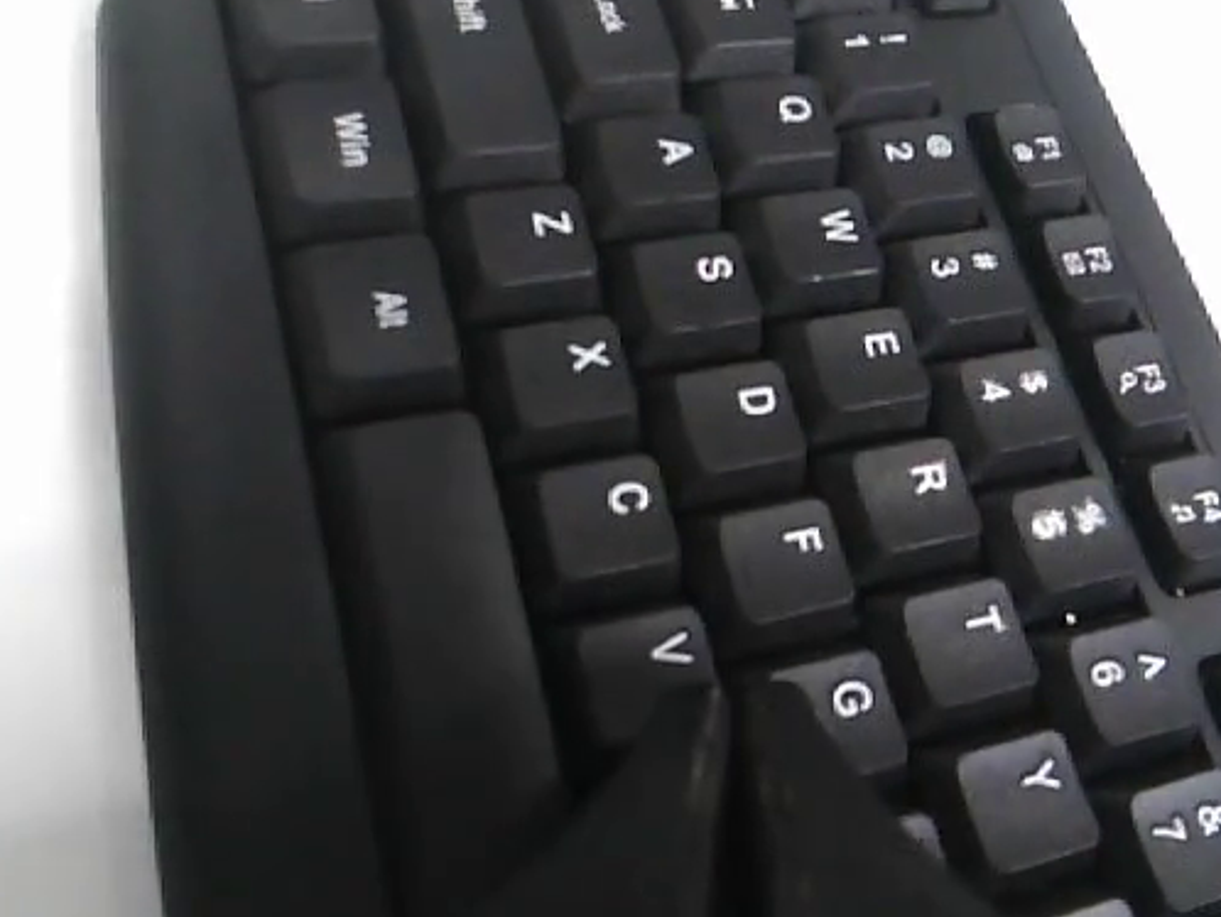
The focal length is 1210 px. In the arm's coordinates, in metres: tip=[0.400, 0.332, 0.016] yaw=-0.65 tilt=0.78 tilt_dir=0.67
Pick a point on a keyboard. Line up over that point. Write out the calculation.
Keyboard: at (619, 334)
Going straight down, the gripper lands at: (715, 841)
Error right in the image ≈ -0.013 m
Error up in the image ≈ 0.060 m
Image right, in the arm's axes = (cos(yaw), sin(yaw)) = (cos(-0.65), sin(-0.65)) = (0.796, -0.605)
Image up, in the arm's axes = (-sin(yaw), cos(yaw)) = (0.605, 0.796)
Move = error right × image right + error up × image up = -0.013 × (0.796, -0.605) + 0.060 × (0.605, 0.796) = (0.026, 0.056) m
Goal = tip + move = (0.400, 0.332) + (0.026, 0.056) = (0.426, 0.388) m
Length of the move = √(0.026² + 0.056²) = 0.062 m
Lined up already (within 0.02 m)? 0.062 ≥ 0.02, so no
